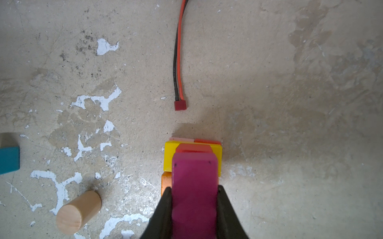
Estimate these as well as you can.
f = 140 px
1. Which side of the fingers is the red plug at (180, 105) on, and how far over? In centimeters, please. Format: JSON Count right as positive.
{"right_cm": -1.1}
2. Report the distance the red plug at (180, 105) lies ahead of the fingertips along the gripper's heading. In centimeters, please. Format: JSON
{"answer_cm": 8.7}
